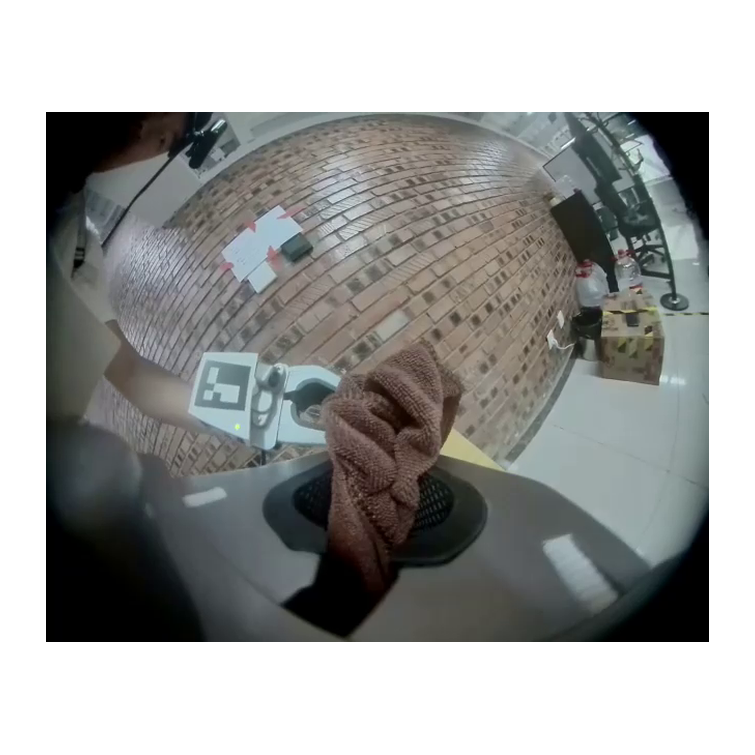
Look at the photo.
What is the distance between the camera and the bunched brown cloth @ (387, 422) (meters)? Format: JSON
{"estimate_m": 0.073}

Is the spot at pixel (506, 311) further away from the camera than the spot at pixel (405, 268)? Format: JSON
{"estimate": true}

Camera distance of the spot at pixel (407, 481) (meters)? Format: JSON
{"estimate_m": 0.063}

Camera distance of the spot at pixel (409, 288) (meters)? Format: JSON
{"estimate_m": 0.503}

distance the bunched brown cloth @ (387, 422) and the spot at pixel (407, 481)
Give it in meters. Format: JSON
{"estimate_m": 0.030}

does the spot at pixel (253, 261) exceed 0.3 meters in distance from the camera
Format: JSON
{"estimate": true}

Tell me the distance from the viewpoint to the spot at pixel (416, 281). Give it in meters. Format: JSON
{"estimate_m": 0.503}

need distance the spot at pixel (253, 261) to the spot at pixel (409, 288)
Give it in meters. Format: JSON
{"estimate_m": 0.581}

